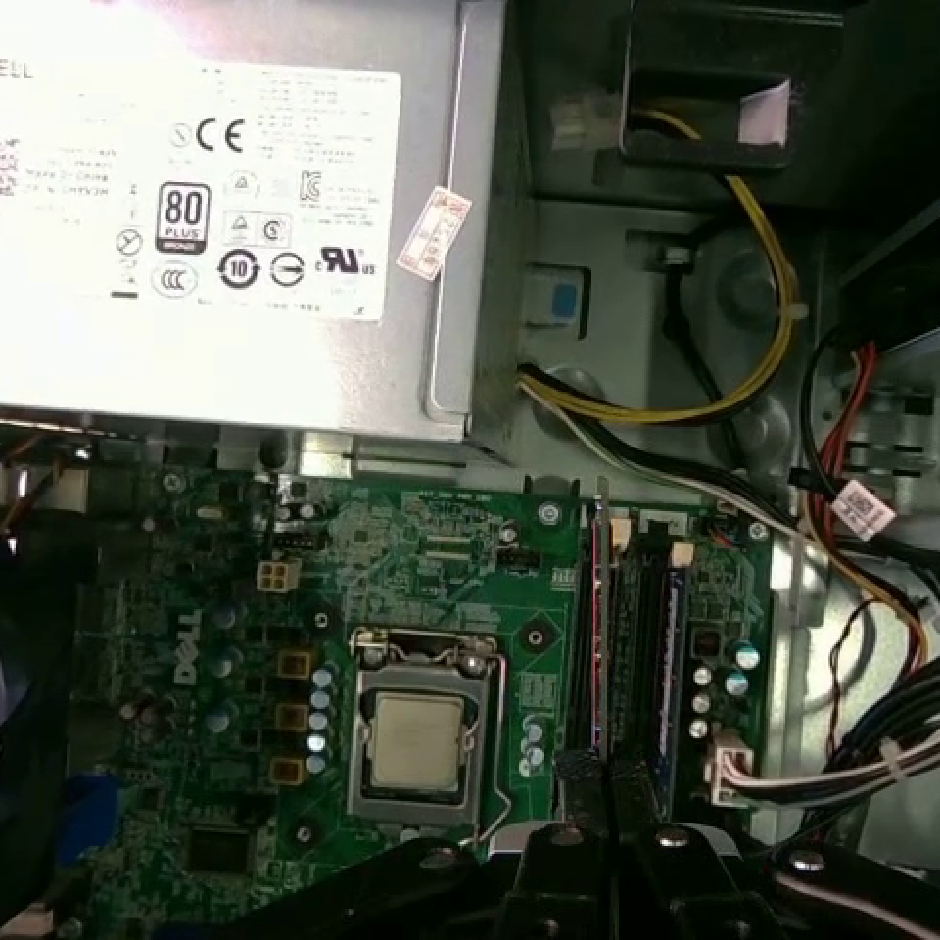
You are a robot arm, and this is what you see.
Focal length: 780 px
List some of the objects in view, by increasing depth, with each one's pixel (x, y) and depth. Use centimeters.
white cable connector: [592, 120]; 20.0 cm
red cable: [833, 451]; 23.9 cm
white cable connector: [725, 747]; 24.7 cm
silver CPU processor: [425, 729]; 26.3 cm
green motherboard: [294, 682]; 26.8 cm

